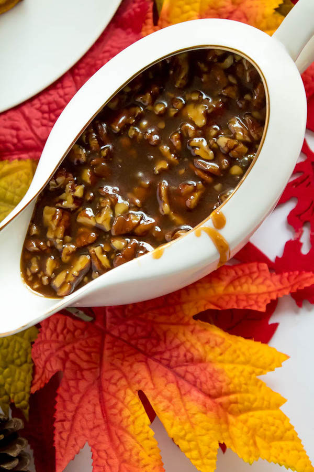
So how far away from us is the chopped pecan piece at pixel <71, 276> in this picture, in centimeters? Leave out the unit. 28.1
What's the z-distance of pixel <212, 137> from the camera, in centimeters? Leave out the unit. 28.3
How far away from the viewer does pixel <224, 295> sit, in centimeters? Leave out the unit. 29.8
